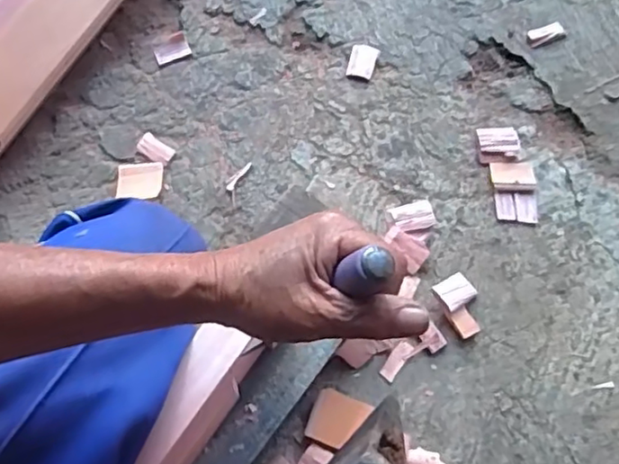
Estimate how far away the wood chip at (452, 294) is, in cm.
72.0
